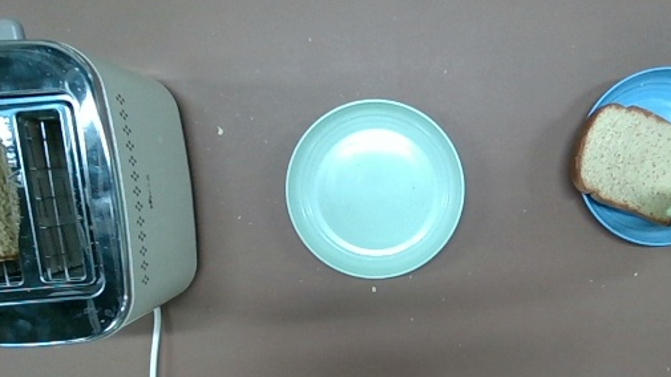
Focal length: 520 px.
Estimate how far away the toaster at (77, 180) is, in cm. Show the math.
True span ≈ 23.7 cm
Edges: (77, 51), (77, 341)
Span in pixels = 341 - 51 = 290 px
Depth = focal length * true span / span in pixels = 520 * 23.7 / 290 = 42.5 cm
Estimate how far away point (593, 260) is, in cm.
60.8
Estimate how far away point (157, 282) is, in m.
0.482
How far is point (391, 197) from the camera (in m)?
0.586
